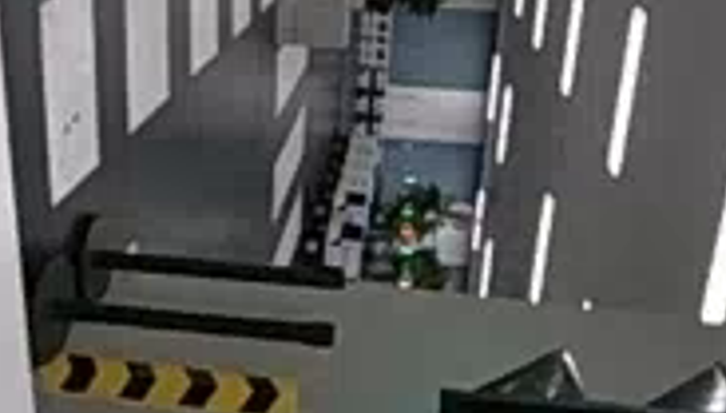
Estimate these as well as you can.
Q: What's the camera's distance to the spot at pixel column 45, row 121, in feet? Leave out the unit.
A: 8.0
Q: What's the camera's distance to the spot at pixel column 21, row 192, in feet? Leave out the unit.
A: 7.7
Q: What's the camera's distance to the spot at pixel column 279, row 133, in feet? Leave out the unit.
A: 23.8
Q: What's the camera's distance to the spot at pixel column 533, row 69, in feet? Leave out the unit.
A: 35.7
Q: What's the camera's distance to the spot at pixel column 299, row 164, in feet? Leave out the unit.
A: 29.7
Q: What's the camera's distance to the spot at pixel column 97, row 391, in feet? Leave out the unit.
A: 8.5
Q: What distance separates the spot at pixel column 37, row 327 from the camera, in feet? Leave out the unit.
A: 8.1
